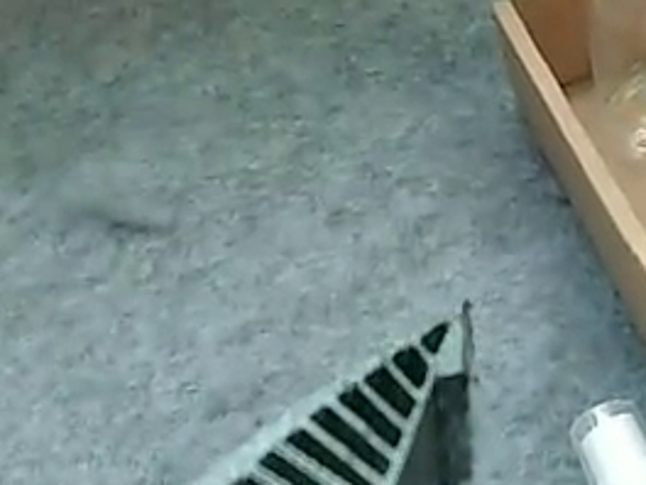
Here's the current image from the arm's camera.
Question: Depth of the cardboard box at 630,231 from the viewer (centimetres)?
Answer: Roughly 24.3 centimetres.

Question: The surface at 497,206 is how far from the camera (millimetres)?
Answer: Roughly 309 millimetres.

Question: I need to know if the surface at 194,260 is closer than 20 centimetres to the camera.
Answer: No.

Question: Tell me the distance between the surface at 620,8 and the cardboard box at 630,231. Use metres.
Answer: Roughly 0.059 metres.

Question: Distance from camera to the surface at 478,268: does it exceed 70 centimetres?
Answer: No.

